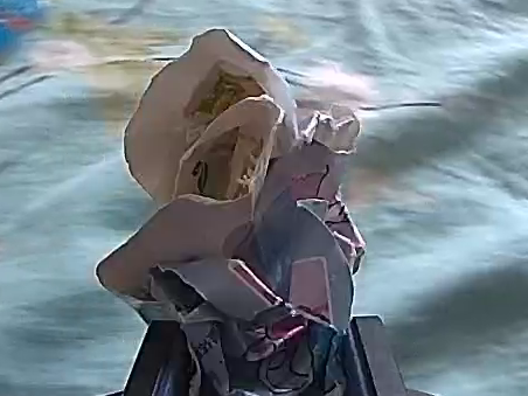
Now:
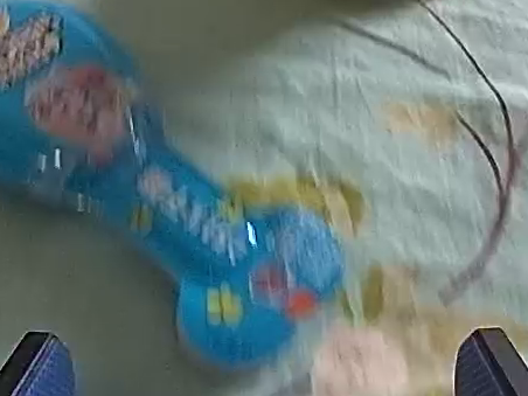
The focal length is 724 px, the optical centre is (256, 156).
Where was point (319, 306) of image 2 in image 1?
[33, 27]
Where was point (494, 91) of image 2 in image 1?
out of view
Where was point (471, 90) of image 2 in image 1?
out of view
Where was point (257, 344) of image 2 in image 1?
out of view
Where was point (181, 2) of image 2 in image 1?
out of view
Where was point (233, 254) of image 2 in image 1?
out of view
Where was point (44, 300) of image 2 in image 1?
out of view
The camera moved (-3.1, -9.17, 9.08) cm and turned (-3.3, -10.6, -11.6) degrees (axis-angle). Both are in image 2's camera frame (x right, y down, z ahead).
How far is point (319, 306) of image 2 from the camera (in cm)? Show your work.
Match in image 1: (33, 27)
Lens distortion: too large to triangulate
Depth ≈ 13.8 cm
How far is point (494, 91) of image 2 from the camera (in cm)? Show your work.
Match in image 1: out of view, so can't triangulate
Depth ≈ 18.2 cm
